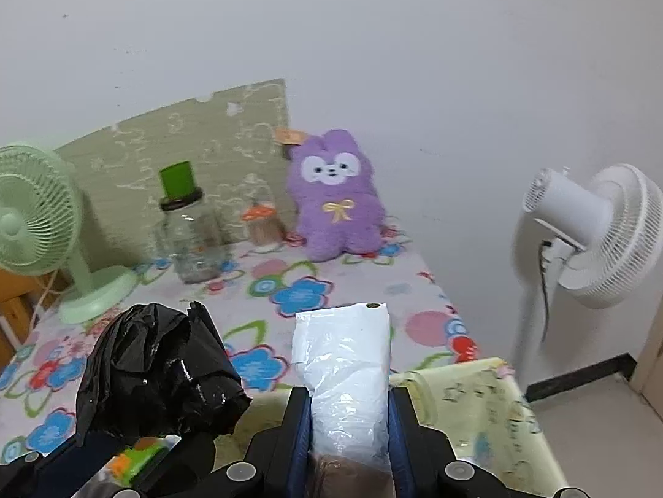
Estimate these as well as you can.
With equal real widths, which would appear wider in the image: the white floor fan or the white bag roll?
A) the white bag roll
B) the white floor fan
A) the white bag roll
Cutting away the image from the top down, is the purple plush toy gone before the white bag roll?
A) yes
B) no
A) yes
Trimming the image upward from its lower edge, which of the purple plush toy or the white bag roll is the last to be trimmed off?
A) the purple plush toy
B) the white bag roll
A) the purple plush toy
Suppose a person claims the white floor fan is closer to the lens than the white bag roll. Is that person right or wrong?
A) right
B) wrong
B) wrong
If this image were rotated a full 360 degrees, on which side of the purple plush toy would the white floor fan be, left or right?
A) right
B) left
A) right
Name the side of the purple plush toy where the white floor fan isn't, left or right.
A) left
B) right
A) left
